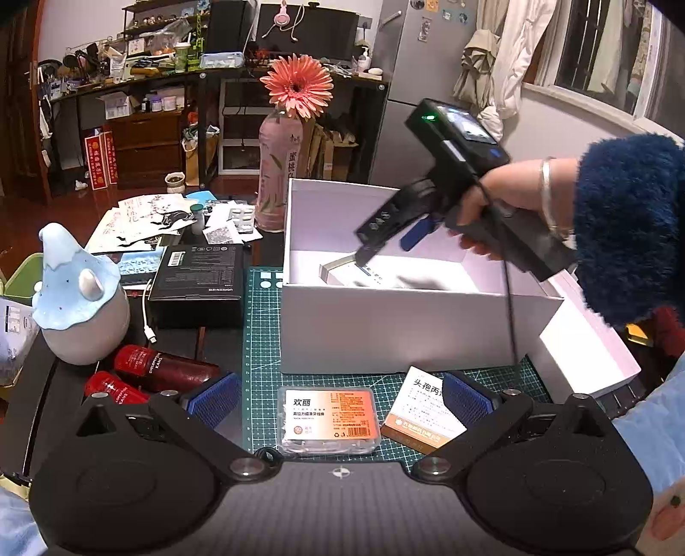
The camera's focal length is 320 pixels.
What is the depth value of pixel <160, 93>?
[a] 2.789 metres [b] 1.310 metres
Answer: b
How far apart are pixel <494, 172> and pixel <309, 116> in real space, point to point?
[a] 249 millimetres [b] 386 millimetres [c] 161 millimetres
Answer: a
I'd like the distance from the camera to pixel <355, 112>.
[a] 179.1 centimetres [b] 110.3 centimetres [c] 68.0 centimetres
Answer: a
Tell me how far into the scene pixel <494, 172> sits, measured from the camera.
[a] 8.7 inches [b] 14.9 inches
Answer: a
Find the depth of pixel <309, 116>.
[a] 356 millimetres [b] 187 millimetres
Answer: a
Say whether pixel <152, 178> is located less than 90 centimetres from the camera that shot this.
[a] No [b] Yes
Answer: a
